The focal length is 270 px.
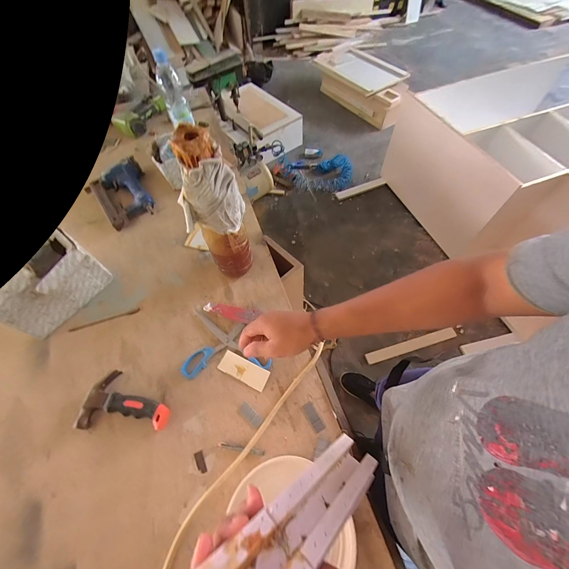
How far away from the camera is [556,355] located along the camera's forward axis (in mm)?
197

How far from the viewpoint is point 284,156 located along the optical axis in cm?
189.0

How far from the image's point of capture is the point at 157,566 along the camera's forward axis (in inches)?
15.65

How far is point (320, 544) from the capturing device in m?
0.218

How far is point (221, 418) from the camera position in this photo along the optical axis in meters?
0.485

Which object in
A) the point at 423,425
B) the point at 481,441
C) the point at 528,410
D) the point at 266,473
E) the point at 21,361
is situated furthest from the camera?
the point at 21,361

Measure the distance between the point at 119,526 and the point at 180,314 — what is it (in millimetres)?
356

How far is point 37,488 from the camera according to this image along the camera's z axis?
0.452 m

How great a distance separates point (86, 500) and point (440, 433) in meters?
0.542

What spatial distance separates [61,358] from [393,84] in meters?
2.875

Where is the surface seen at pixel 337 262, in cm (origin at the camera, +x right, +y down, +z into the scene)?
(32.3, -13.3, 164.4)

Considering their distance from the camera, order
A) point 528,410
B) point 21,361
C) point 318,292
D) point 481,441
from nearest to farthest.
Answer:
point 528,410, point 481,441, point 21,361, point 318,292

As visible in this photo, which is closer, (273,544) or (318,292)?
(273,544)

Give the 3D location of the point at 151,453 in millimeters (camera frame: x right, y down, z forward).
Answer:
(-231, 294, 469)

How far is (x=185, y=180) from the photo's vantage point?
407mm

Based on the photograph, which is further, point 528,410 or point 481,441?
point 481,441

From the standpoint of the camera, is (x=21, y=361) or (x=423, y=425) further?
(x=21, y=361)

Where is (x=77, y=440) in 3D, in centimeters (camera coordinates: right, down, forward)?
(-36.8, 27.7, 48.0)

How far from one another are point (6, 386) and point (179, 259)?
16.23 inches

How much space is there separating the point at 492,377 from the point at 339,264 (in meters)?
1.400

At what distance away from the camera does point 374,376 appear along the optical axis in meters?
1.304

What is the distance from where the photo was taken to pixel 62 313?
23.13 inches

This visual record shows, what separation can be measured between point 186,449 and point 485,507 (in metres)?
0.428
